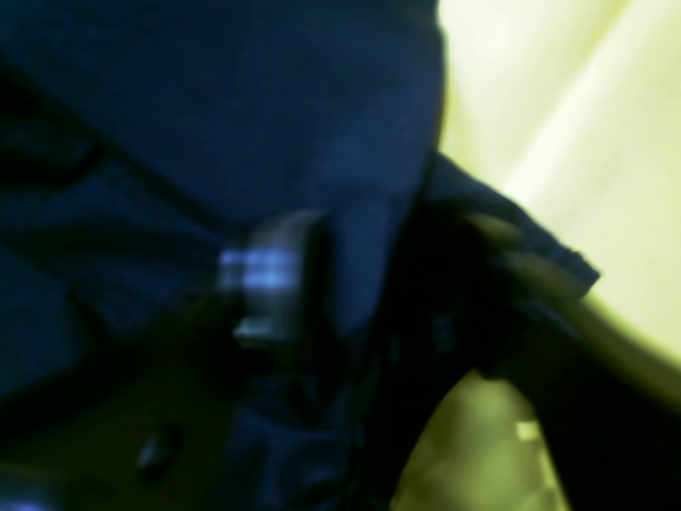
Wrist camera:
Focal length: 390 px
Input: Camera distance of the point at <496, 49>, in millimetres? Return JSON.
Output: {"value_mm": 141}
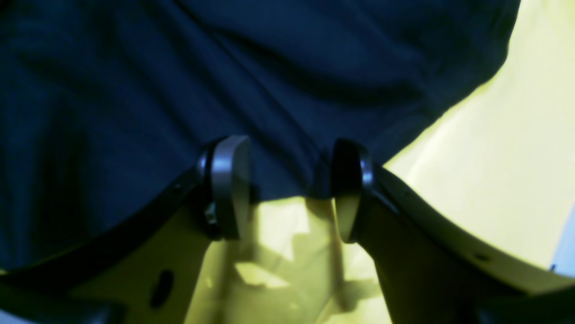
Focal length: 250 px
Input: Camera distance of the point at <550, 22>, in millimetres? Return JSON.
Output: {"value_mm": 205}
